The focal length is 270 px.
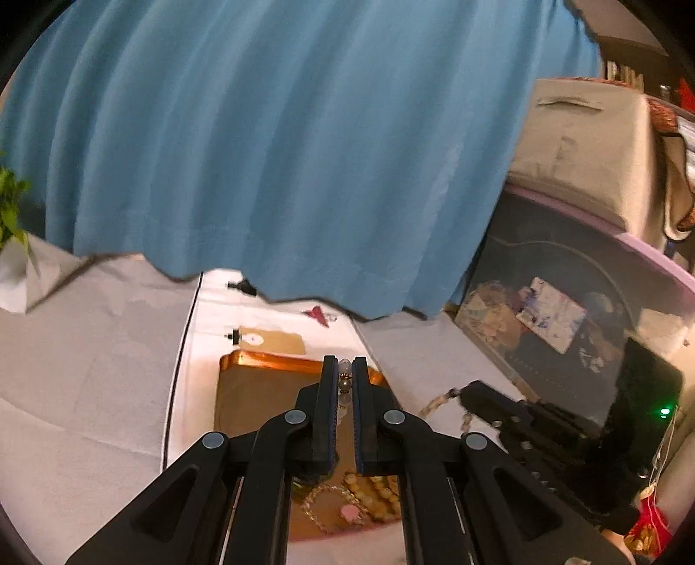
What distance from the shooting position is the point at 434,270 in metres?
0.62

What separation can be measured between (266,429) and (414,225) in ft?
1.55

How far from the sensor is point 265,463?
2.38 inches

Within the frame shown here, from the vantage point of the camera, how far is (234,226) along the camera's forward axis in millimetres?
482

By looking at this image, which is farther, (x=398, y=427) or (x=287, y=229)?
(x=287, y=229)

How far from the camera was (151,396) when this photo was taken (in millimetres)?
239

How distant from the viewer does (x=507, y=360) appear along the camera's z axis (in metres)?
0.57

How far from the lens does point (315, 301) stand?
597 millimetres

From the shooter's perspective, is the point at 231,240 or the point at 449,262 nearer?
the point at 231,240

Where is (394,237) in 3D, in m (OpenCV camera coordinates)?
(0.092, -0.107, 0.488)

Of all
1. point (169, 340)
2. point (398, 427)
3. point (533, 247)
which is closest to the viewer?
point (398, 427)

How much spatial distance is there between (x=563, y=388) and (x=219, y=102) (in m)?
0.85

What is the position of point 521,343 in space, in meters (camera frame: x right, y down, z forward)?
(0.422, 0.117, 0.533)

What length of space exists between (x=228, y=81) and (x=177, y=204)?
23.0cm

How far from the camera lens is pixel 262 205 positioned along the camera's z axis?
46.3 centimetres

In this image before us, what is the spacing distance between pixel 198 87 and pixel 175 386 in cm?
46.6

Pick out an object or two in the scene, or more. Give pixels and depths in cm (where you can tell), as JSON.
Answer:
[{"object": "blue curtain", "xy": [282, 152], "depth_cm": 41.4}, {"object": "copper tray", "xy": [269, 359], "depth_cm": 37.1}, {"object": "beige strand", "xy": [439, 402]}, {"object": "purple lid", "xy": [635, 245]}]

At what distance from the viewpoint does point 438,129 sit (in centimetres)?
39.9
